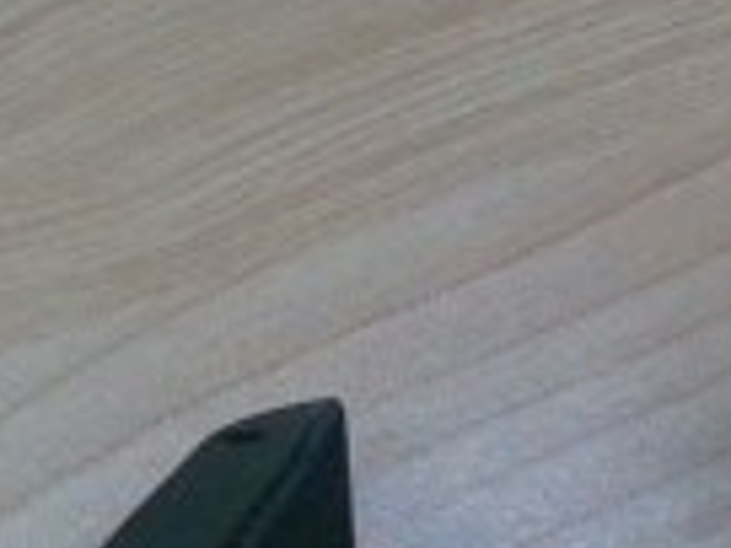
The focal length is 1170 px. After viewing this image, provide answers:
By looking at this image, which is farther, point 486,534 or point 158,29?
point 158,29

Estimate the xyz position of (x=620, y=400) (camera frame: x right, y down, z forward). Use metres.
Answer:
(0.026, 0.013, 0.116)

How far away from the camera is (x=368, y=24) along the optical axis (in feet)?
0.504

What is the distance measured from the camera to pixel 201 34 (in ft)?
0.513

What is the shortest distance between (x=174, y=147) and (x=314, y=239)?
0.022 m

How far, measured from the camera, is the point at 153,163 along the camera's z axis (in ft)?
0.475

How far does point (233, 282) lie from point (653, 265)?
0.149 feet

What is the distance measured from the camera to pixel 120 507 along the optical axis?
0.391 feet

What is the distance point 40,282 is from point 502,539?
60 millimetres

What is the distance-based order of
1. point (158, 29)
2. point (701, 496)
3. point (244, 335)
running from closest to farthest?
point (701, 496), point (244, 335), point (158, 29)

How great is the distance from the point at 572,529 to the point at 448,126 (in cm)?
5.4

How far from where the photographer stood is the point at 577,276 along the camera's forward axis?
0.414ft

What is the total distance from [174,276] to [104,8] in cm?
4.4

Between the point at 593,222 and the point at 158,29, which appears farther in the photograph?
the point at 158,29

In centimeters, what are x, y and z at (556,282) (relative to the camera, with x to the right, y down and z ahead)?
(2.1, 0.1, 12.6)

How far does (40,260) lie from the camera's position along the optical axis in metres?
0.139

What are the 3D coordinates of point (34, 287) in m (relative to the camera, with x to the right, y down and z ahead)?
(-0.035, 0.002, 0.137)

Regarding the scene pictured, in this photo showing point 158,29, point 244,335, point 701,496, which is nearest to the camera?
point 701,496

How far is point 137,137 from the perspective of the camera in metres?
0.148

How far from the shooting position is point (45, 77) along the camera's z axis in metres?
0.156

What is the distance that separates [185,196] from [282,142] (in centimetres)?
1.3

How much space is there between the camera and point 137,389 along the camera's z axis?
127mm

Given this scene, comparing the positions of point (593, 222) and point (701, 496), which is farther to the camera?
point (593, 222)
